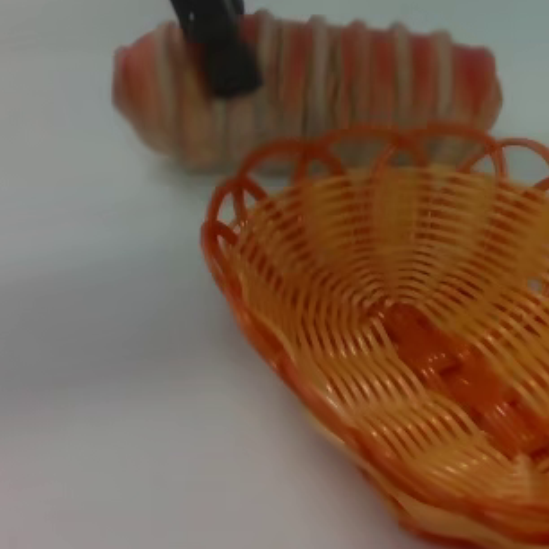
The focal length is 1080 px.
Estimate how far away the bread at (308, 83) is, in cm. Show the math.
Actual size ≈ 13.7 cm
Edge pixels: (117, 106), (493, 62)
Size in the image = √((493 − 117)² + (106 − 62)²) = 379 px
Depth = focal length × actual size / size in the image = 1080 × 13.7 / 379 = 39.0 cm
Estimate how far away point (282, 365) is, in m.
0.253
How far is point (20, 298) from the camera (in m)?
0.337
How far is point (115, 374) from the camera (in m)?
0.307
